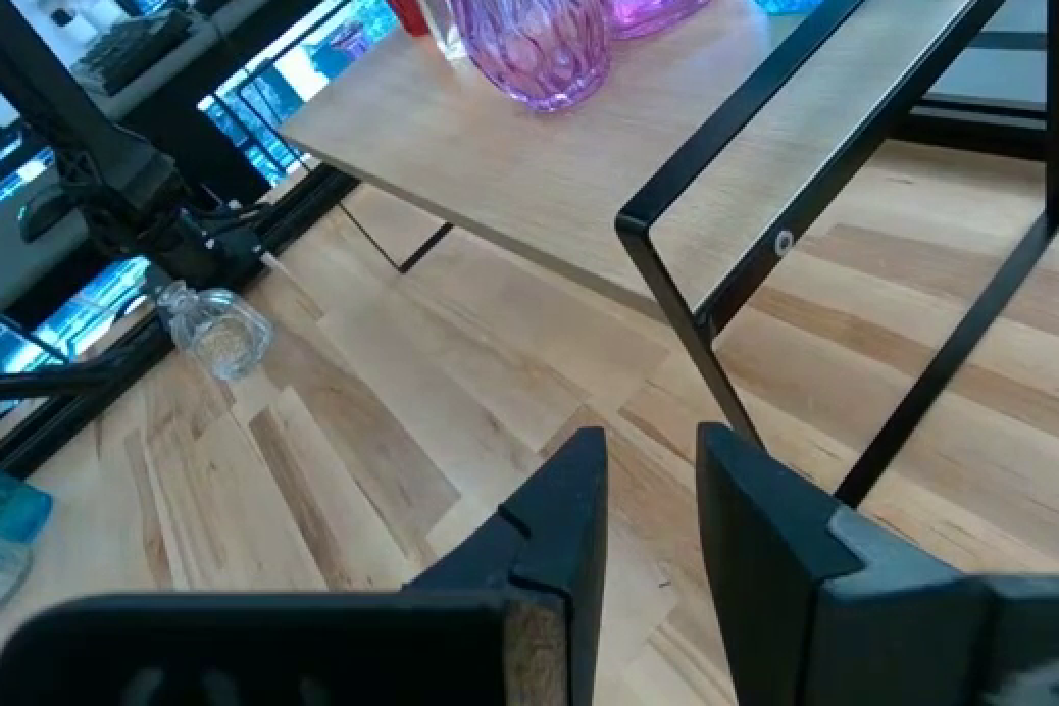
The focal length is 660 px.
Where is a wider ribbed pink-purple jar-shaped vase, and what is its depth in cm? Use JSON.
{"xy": [531, 25], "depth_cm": 24.2}
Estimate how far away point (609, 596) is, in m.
0.291
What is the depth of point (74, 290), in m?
0.922
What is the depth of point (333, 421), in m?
0.466
